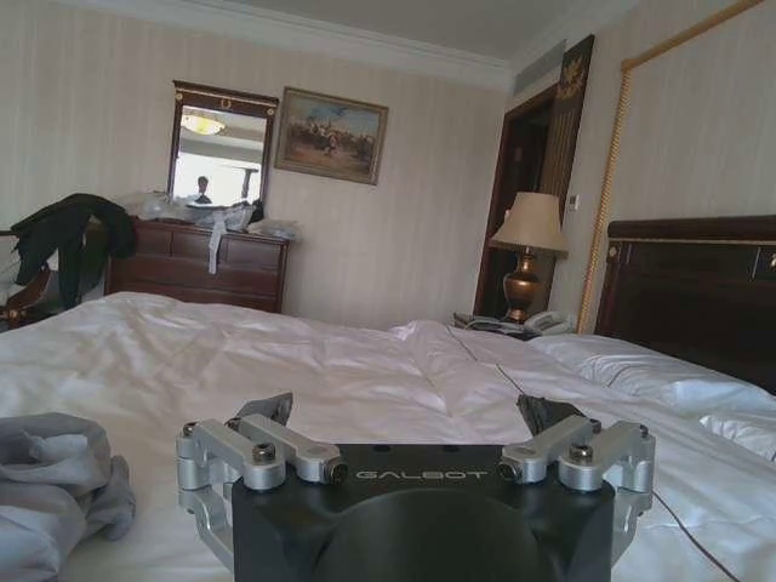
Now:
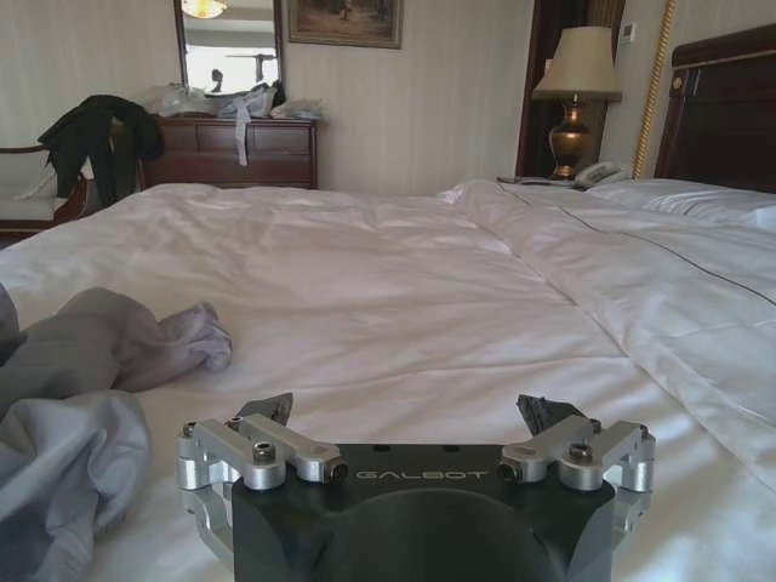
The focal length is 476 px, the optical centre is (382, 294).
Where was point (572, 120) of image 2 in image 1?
[524, 270]
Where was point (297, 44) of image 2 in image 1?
[282, 170]
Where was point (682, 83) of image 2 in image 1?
[616, 252]
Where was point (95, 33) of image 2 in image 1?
[94, 138]
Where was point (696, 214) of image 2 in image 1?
[623, 379]
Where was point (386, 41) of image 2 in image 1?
[363, 177]
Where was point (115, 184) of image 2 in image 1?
[79, 278]
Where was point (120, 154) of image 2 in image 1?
[91, 250]
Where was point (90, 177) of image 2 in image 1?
[54, 268]
